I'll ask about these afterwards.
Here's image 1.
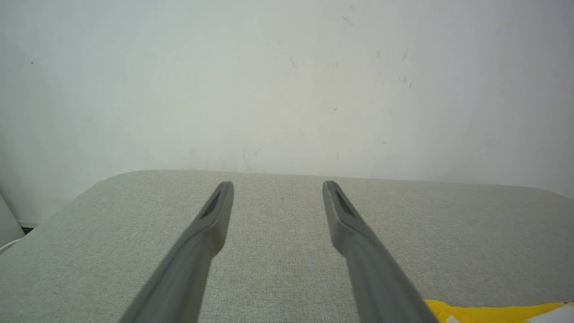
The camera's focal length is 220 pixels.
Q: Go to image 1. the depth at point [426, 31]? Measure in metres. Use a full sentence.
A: The range from the camera to point [426, 31] is 0.492 m.
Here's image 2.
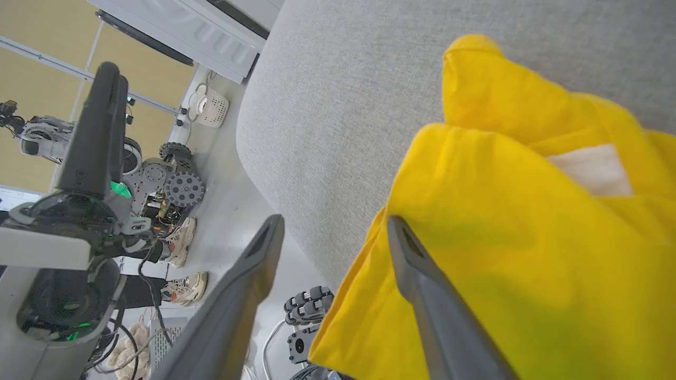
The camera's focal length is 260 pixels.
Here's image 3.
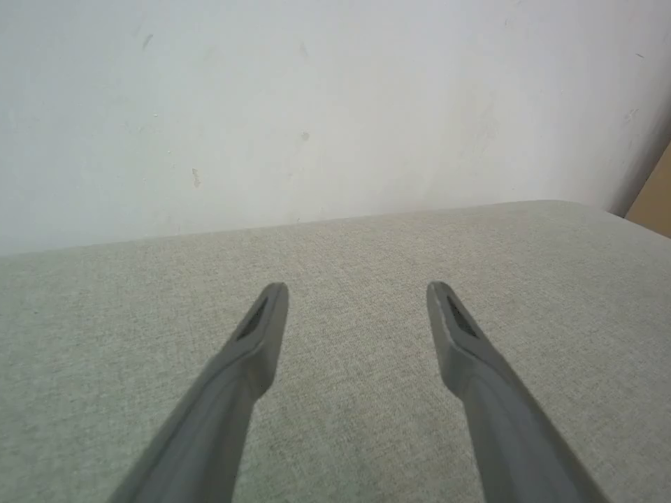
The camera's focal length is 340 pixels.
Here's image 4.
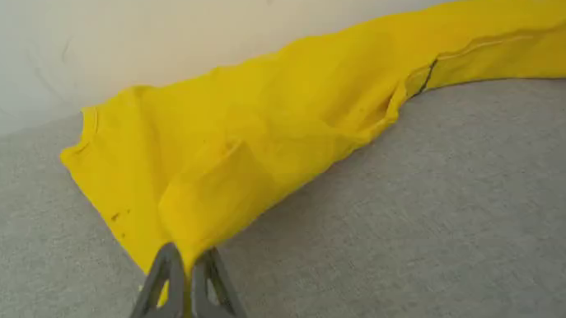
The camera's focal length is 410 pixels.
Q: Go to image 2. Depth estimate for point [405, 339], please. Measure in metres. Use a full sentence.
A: Measured from the camera, point [405, 339] is 0.103 m away.
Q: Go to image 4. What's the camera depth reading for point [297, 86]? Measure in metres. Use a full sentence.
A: Point [297, 86] lies at roughly 0.277 m from the camera.
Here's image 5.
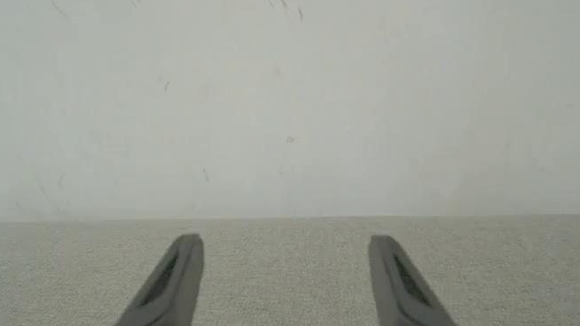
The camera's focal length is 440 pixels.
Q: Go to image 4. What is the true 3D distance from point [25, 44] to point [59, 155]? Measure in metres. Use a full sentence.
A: Measured in 3D, the distance from point [25, 44] to point [59, 155] is 0.201 m.
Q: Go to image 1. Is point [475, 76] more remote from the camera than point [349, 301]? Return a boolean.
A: True
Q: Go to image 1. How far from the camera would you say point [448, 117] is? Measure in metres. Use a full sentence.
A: From where the picture was taken, point [448, 117] is about 0.584 m away.
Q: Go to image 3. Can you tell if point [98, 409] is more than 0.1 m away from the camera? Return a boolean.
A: True
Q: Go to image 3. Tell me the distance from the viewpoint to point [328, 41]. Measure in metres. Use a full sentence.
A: Point [328, 41] lies at roughly 0.375 m from the camera.
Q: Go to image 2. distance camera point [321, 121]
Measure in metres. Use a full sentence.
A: Seen from the camera, point [321, 121] lies at a depth of 0.220 m.
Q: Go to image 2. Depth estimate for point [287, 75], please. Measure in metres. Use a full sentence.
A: The photo places point [287, 75] at a depth of 0.280 m.
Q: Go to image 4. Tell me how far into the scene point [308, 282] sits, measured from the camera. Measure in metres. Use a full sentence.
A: The estimated depth of point [308, 282] from the camera is 0.182 m.
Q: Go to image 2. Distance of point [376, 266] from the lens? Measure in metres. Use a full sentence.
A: The z-distance from the camera to point [376, 266] is 0.109 m.
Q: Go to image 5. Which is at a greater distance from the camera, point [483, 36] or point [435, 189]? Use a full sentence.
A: Of the pair point [483, 36] and point [435, 189], the one farther out is point [435, 189].
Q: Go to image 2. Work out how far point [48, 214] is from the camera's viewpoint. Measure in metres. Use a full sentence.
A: Point [48, 214] lies at roughly 0.146 m from the camera.
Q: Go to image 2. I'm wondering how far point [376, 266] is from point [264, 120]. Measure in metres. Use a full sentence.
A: The 3D distance between point [264, 120] and point [376, 266] comes to 0.245 m.
